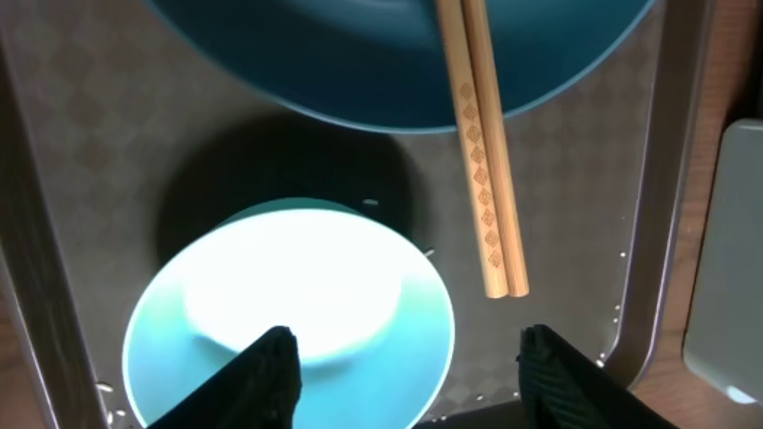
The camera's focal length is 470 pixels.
1. What's the distance from my viewpoint to the brown tray @ (79,150)?
0.177m
2. Which direction, left or right, aligns the end effector with the brown tray @ (79,150)?
left
3. wrist camera vertical offset from the gripper's centerline to the brown tray @ (79,150)
up 0.005m
